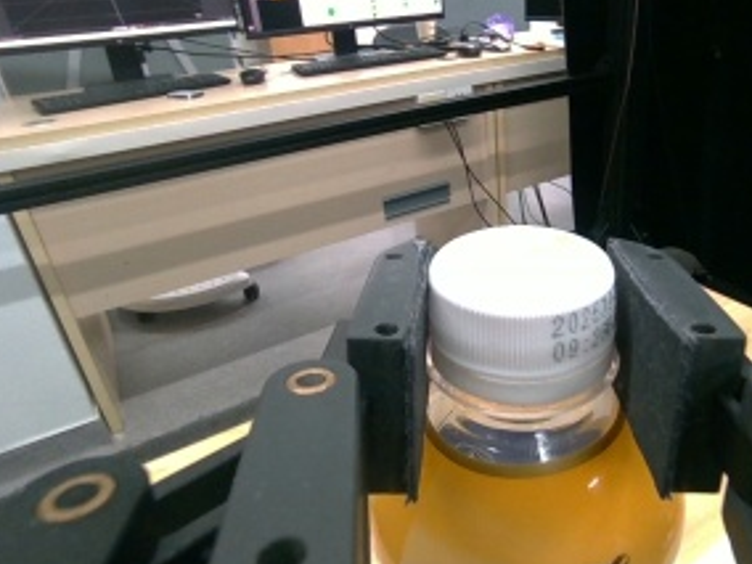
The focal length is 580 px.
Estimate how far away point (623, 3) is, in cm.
139.1
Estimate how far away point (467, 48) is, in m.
1.730
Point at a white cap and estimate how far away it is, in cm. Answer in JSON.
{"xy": [488, 316], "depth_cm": 7.4}
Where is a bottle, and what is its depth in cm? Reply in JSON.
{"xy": [541, 501], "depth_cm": 8.0}
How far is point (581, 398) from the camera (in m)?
0.080
